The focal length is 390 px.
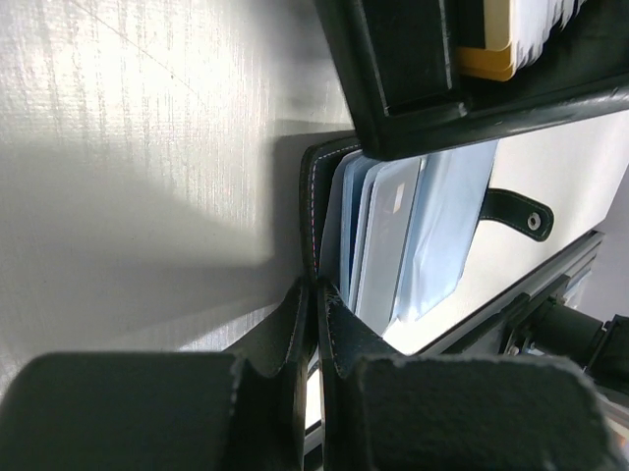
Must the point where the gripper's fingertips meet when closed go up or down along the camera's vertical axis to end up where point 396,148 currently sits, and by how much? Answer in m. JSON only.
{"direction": "up", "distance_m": 0.038}

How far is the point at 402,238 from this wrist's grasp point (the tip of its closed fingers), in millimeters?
39

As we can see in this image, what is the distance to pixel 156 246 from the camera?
0.347 feet

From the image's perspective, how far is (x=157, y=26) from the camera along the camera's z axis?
85 millimetres

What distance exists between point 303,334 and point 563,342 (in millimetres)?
423

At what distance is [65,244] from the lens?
9.0 centimetres

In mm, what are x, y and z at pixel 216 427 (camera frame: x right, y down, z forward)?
(-10, 17, 34)

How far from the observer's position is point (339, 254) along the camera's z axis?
0.462 feet

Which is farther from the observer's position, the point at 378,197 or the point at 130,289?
the point at 378,197

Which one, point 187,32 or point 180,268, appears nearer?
point 187,32

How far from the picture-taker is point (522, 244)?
1.137 feet

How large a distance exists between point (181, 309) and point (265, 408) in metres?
0.080

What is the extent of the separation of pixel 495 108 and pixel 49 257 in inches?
4.45

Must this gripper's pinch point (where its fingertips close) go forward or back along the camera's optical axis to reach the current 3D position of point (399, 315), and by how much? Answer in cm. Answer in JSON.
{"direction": "forward", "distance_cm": 4.9}

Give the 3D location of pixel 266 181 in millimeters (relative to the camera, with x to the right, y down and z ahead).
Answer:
(-20, -16, 122)

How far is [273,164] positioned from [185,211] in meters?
0.030

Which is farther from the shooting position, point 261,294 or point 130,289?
point 261,294

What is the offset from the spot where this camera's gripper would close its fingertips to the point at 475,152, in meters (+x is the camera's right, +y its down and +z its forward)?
(0.069, -0.055, 0.043)

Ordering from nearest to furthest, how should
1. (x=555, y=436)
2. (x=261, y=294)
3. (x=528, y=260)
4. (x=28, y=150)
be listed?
(x=555, y=436), (x=28, y=150), (x=261, y=294), (x=528, y=260)

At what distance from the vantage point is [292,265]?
14.6 centimetres

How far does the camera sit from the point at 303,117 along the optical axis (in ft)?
0.399

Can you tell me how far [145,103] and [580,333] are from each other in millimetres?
468

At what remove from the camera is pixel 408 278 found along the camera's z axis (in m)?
0.187

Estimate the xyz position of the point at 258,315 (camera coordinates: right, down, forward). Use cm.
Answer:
(-2.6, 3.0, 14.4)

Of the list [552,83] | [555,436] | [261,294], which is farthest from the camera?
[261,294]

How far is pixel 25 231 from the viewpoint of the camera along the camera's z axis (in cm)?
8.4
